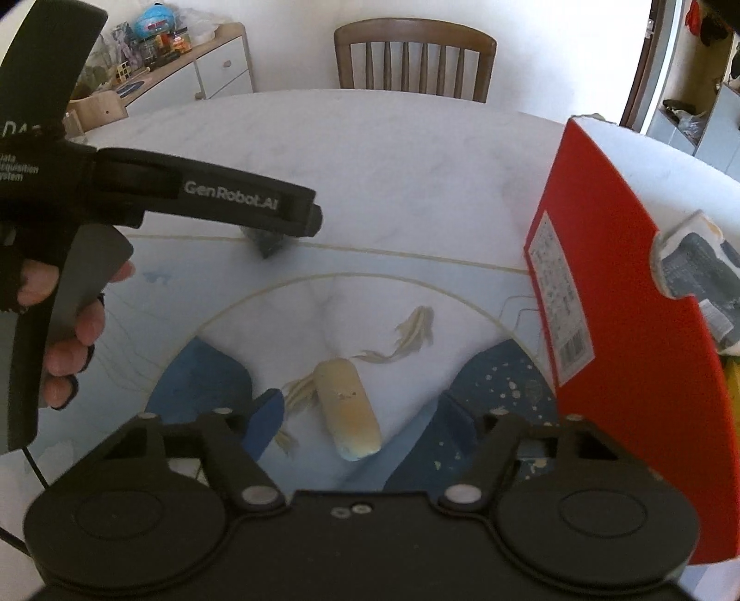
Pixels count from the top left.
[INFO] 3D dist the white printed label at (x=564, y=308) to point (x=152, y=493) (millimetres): 193
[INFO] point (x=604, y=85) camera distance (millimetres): 721
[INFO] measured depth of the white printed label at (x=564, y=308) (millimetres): 166
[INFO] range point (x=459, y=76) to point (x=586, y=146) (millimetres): 936
